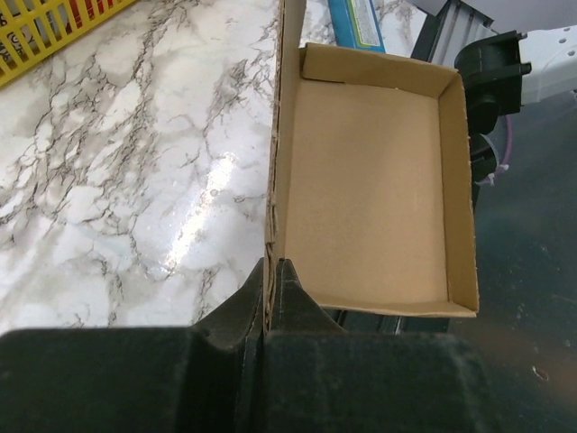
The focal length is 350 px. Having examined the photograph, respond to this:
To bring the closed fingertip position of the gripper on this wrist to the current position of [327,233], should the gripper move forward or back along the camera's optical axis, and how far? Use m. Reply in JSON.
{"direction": "forward", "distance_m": 0.122}

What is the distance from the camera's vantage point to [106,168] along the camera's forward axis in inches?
14.51

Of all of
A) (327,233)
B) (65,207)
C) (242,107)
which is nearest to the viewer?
(327,233)

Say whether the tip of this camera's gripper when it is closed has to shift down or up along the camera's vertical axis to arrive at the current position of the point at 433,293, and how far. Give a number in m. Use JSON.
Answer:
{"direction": "down", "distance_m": 0.036}

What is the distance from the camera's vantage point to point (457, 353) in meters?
0.032

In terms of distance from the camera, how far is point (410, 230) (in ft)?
0.911

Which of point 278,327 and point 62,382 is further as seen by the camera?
point 278,327

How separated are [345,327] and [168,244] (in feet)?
0.678

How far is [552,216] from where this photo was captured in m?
0.520

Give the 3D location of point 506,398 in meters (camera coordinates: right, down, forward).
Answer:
(0.248, 0.204, 0.402)

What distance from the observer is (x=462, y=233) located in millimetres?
264

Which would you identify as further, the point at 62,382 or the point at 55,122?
the point at 55,122

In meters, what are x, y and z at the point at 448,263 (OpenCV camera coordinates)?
(0.121, 0.033, 0.270)

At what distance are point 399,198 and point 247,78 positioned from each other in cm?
28.2

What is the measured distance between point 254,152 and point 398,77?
7.40 inches

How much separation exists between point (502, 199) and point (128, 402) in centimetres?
57.5

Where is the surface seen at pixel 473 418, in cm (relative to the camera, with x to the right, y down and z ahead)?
(1.5, 1.6, 2.9)

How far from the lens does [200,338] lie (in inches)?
1.59

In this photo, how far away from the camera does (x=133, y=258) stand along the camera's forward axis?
34.6cm

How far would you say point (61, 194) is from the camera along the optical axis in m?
0.347

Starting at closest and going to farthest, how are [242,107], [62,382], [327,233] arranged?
1. [62,382]
2. [327,233]
3. [242,107]

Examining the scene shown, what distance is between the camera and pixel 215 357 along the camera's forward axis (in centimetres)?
4.3

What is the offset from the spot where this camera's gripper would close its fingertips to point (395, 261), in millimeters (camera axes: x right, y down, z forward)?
(86, 12, 120)

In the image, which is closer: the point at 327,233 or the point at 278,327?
the point at 278,327

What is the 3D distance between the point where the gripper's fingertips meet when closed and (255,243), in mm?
239

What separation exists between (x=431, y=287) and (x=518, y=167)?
0.389m

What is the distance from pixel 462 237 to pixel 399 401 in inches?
10.37
